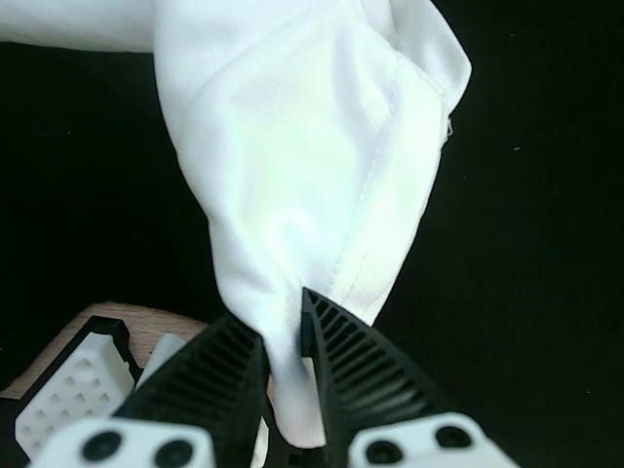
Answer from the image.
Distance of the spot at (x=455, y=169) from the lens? 19.2 centimetres
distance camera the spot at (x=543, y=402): 23.4 centimetres
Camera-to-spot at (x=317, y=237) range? 14.7 centimetres
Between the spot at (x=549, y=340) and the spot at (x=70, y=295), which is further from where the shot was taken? The spot at (x=549, y=340)
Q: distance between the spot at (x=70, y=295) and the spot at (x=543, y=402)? 23.9 centimetres
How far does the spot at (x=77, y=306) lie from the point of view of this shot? 19.6 centimetres
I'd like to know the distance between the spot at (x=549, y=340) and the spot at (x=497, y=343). 2.7 centimetres
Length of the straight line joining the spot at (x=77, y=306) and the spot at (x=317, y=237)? 12.0 centimetres
